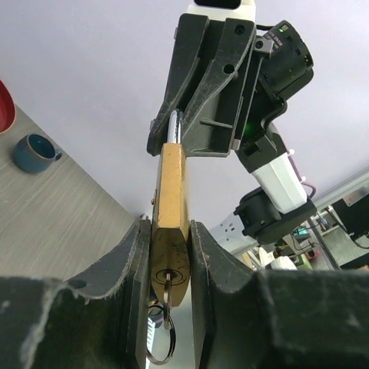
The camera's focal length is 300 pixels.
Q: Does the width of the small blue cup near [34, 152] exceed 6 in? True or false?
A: False.
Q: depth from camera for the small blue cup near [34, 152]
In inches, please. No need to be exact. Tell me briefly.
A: From the viewpoint of this photo, the small blue cup near [34, 152] is 26 in away.
